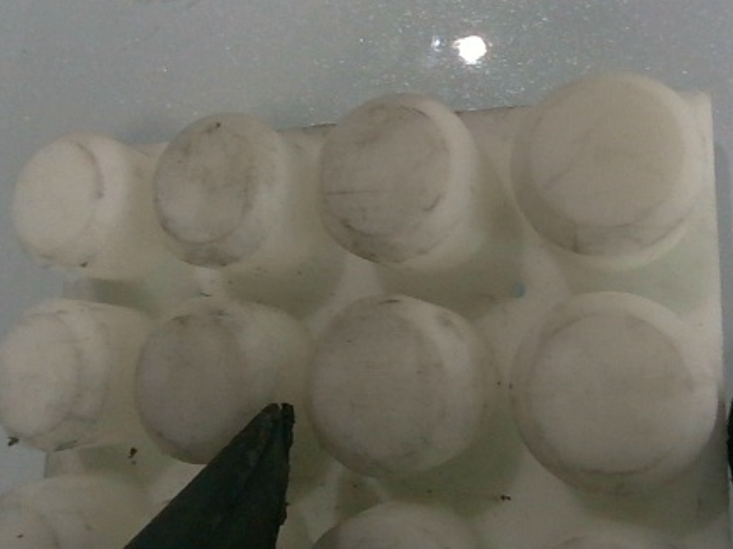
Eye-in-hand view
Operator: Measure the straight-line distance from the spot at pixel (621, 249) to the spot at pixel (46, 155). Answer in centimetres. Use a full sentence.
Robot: The segment joining the spot at pixel (621, 249) and the spot at pixel (46, 155) has a length of 10.4 centimetres.
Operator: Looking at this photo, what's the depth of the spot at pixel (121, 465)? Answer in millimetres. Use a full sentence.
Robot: The z-distance from the camera to the spot at pixel (121, 465) is 126 millimetres.
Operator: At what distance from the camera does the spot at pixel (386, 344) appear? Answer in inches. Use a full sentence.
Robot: The range from the camera to the spot at pixel (386, 344) is 3.9 inches.
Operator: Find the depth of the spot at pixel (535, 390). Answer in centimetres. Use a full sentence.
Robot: The estimated depth of the spot at pixel (535, 390) from the camera is 9.1 centimetres.
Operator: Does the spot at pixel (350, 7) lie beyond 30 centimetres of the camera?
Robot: no
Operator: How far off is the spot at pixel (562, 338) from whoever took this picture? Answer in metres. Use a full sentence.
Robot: The distance from the camera to the spot at pixel (562, 338) is 0.091 metres.
